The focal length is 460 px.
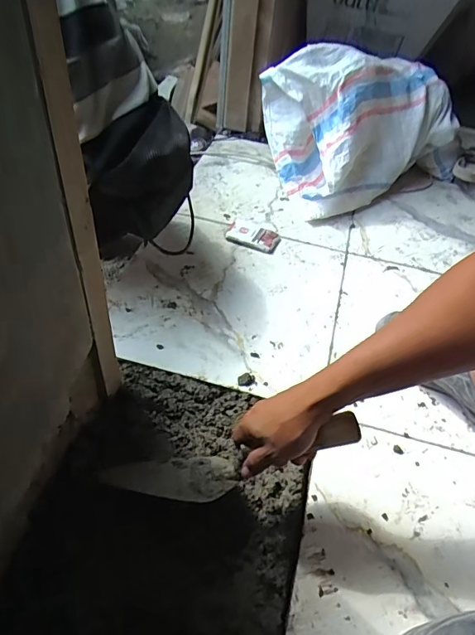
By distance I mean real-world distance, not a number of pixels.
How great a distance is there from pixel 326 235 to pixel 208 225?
0.835ft

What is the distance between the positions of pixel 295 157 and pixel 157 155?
0.469 metres

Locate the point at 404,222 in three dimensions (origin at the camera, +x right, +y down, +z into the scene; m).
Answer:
(0.379, -0.215, 1.047)

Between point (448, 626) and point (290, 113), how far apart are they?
947mm

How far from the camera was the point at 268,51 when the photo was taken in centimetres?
112.1

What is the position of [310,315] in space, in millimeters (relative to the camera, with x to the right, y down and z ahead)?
(130, -4, 817)

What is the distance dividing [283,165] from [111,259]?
436 mm

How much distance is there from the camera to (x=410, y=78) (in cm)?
108.3

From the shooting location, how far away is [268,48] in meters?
1.106

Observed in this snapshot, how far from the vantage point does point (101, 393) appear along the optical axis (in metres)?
0.626

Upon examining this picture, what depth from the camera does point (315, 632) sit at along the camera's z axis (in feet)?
1.595

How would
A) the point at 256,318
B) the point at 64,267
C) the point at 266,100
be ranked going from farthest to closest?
the point at 266,100, the point at 256,318, the point at 64,267

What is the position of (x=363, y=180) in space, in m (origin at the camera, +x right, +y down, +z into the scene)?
(0.289, -0.313, 1.053)

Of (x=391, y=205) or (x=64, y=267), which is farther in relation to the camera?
(x=391, y=205)

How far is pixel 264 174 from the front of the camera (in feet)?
3.712

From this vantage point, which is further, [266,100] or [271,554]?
[266,100]

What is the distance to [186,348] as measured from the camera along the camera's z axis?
73.5cm

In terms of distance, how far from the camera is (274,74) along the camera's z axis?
970 mm

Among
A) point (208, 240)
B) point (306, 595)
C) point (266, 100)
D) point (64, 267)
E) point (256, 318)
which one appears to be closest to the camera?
point (64, 267)

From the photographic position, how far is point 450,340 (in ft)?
1.395

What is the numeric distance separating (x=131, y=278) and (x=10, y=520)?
0.458 m

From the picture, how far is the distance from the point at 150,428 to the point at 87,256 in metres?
0.277

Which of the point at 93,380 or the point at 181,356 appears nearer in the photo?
the point at 93,380
